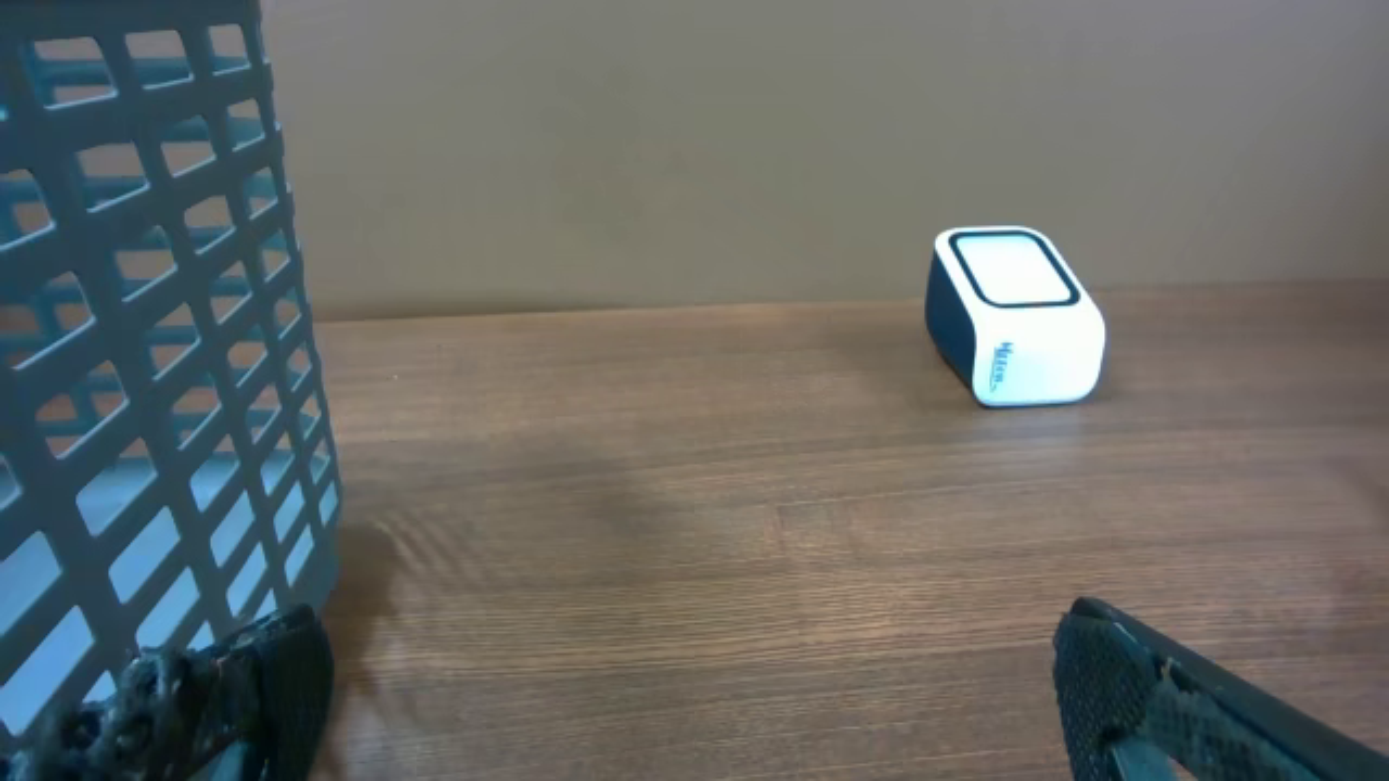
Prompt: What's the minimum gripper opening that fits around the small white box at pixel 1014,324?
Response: 12.0 cm

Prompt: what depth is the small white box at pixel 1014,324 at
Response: 45.0 cm

